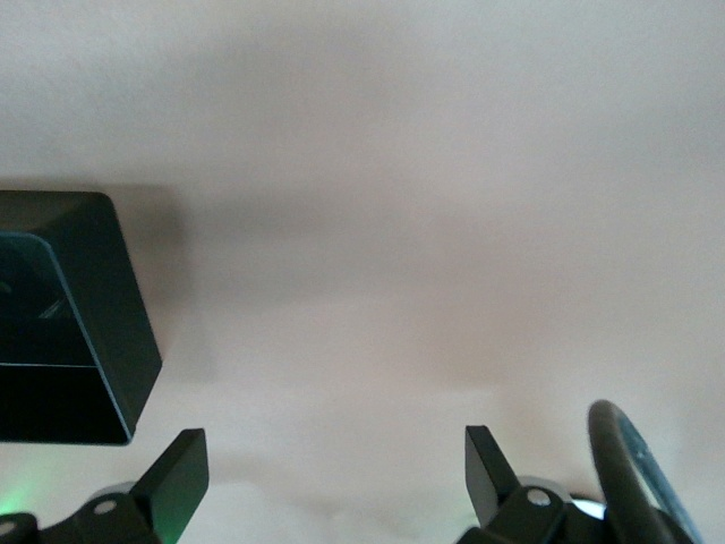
Is the box at column 67, row 329 nearer the camera than the spot at pixel column 341, row 500 is? Answer: Yes.
Is the spot at pixel column 317, row 368 nearer the camera than the spot at pixel column 576, row 295 is? Answer: No.
Is the spot at pixel column 640, row 431 nearer the camera than the spot at pixel column 99, row 409 is? Answer: No.
Give the 3D distance separating the spot at pixel column 341, row 500 and the box at column 67, row 329. Tell me briefly. Answer: I'd say 0.441 m.
What's the depth of the spot at pixel column 381, row 219 in this frame? Tell me briefly. Answer: Maybe 0.412 m.
